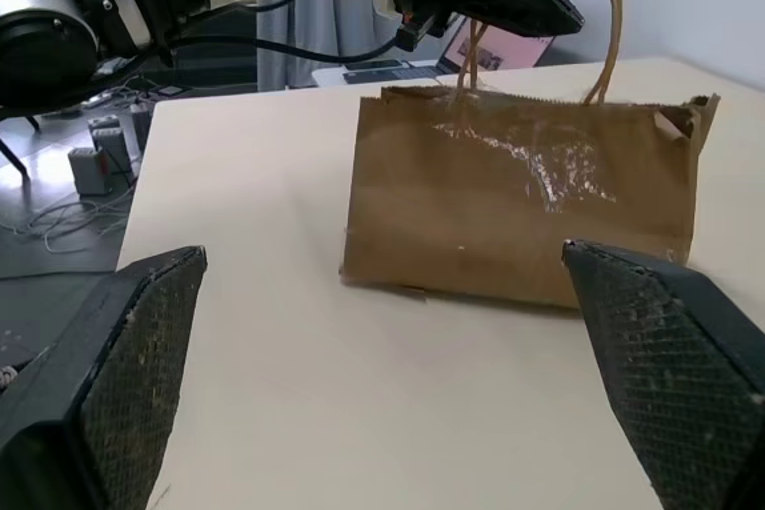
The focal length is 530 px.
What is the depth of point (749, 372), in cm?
5.9
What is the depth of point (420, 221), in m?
0.336
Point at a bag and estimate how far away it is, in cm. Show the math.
Position in the image: (525, 193)
Opposite edges: (362, 103), (704, 143)
Size in pixels = √((704 - 362)² + (143 - 103)²) = 344 px
True size ≈ 19.9 cm
Distance from the camera = focal length · true size / size in pixels = 530 · 19.9 / 344 = 30.7 cm
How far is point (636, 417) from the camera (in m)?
0.079
